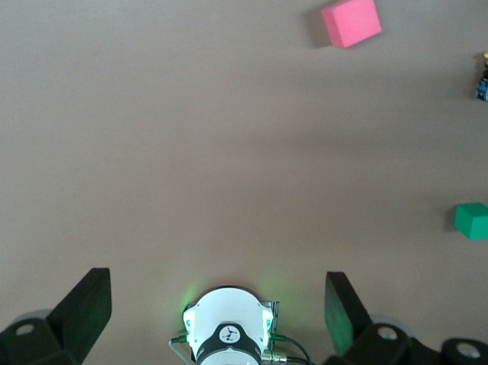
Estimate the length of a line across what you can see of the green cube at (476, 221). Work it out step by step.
Real size ≈ 6.8 cm
Edge pixels: (476, 203), (476, 239)
Size in pixels = 239 − 203 = 36 px
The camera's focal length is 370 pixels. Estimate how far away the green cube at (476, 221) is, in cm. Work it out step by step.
Depth = focal length × real size / size in pixels = 370 × 6.8 / 36 = 69.9 cm
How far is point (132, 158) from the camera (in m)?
0.64
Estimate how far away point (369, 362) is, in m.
0.09
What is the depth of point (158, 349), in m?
0.80
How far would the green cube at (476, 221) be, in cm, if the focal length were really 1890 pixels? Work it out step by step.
Depth = focal length × real size / size in pixels = 1890 × 6.8 / 36 = 357.0 cm
